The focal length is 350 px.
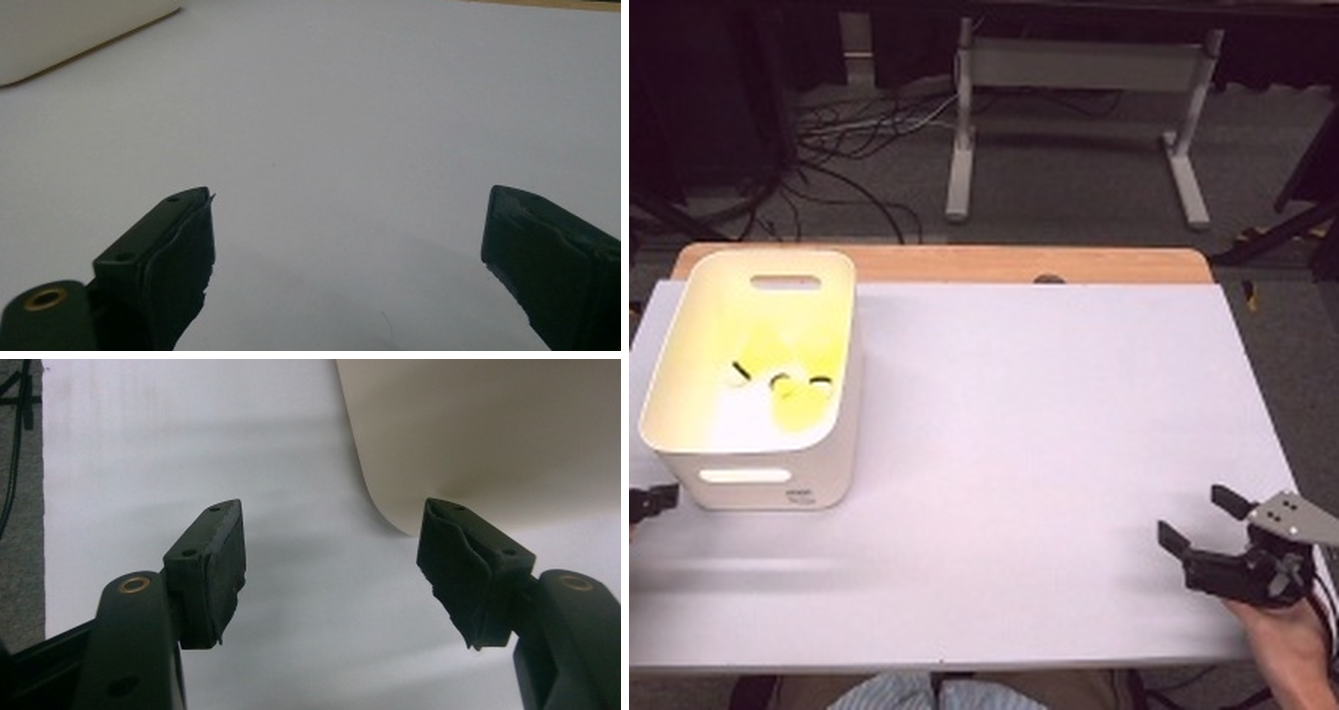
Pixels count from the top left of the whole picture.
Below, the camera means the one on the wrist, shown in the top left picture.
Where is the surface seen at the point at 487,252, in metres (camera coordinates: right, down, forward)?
(0.048, 0.021, 0.095)

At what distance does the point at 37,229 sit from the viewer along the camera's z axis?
0.18 m

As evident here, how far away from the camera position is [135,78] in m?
0.30

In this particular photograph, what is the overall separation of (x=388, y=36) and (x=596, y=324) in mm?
304

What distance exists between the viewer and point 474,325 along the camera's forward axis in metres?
0.13

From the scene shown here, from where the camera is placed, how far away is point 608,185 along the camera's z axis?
17.2 cm

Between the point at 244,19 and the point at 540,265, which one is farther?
the point at 244,19

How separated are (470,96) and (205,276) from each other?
0.22m

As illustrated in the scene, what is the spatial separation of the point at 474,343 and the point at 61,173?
0.781ft

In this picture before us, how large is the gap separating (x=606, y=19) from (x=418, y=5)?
17.2 cm

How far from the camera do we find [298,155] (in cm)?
20.9

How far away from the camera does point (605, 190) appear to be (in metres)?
0.17

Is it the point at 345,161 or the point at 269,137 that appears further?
the point at 269,137

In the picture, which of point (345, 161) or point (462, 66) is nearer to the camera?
point (345, 161)

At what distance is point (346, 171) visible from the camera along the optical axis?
0.639ft

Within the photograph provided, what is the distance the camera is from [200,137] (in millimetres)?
230

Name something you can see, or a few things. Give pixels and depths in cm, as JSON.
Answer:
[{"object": "bin", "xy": [56, 28], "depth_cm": 32.0}]

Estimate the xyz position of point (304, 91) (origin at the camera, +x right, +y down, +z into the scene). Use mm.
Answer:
(-4, -62, 263)
